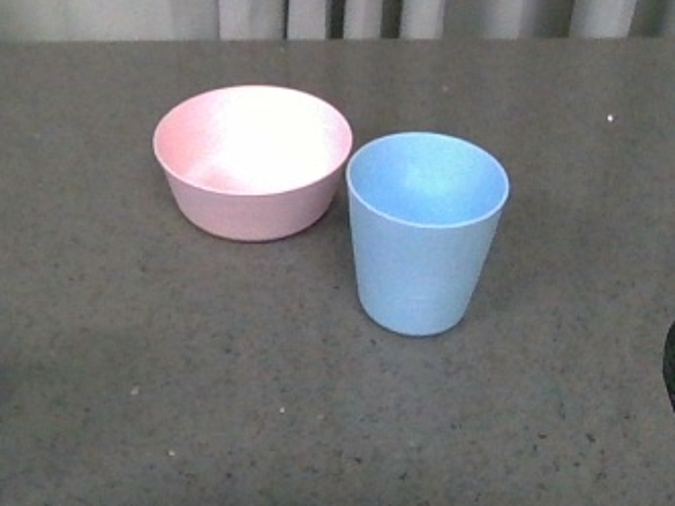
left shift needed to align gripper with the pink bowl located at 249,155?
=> Yes.
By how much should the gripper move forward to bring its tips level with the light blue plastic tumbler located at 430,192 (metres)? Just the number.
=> 0.286
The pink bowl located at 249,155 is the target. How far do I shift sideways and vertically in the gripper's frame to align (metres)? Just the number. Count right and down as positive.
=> (-0.017, 0.201)
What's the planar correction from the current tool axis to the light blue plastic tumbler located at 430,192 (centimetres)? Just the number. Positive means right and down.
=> (8.0, 16.2)
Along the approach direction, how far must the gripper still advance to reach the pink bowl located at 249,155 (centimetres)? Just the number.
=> 39.3
